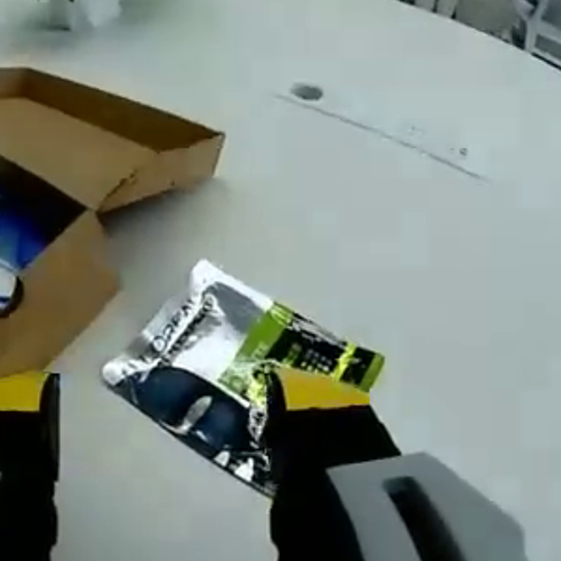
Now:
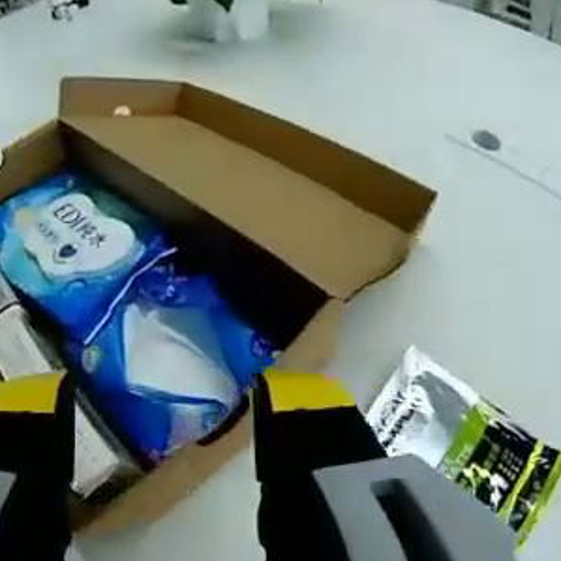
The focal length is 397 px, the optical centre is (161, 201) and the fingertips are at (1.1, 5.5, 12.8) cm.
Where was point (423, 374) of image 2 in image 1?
[214, 284]
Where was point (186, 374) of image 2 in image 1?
[0, 284]
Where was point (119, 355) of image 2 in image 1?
out of view
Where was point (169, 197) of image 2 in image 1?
out of view
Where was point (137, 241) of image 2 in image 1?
out of view
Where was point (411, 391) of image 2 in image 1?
[203, 298]
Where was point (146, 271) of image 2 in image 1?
out of view
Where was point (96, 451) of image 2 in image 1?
out of view
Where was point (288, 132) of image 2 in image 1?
[90, 95]
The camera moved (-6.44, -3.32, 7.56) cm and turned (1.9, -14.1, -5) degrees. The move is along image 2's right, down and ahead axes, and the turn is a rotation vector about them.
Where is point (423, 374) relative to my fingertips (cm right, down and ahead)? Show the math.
In image 1: (214, 284)
Lens distortion: too large to triangulate
Depth by eye ≈ 19.6 cm
Right of the camera ≈ 16.8 cm
Down from the camera ≈ 11.1 cm
Offset = (right, down, depth) - fingertips = (16.8, 11.1, 19.6) - (1.1, 5.5, 12.8) = (15.7, 5.6, 6.8) cm
Is that point where the fingertips would close? no
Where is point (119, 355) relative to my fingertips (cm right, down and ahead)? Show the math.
In image 1: out of view, so can't triangulate
Depth by eye ≈ 20.4 cm
Right of the camera ≈ -2.3 cm
Down from the camera ≈ 8.4 cm
Offset = (right, down, depth) - fingertips = (-2.3, 8.4, 20.4) - (1.1, 5.5, 12.8) = (-3.4, 2.9, 7.6) cm
Is that point where the fingertips would close? no
